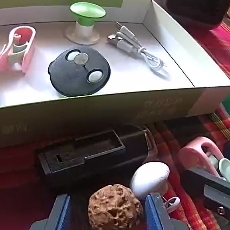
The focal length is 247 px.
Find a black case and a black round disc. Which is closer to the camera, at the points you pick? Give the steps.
Black case: pixel (92, 156), depth ≈ 12.6 cm
Black round disc: pixel (79, 72), depth ≈ 16.7 cm
Compare the depths: 12.6 < 16.7
Closer to the camera: black case
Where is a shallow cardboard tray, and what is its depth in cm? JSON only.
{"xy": [28, 130], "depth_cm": 13.1}
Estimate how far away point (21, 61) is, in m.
0.17
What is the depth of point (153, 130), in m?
0.17
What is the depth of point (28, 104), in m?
0.12
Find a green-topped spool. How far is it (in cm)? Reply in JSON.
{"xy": [86, 22], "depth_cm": 20.5}
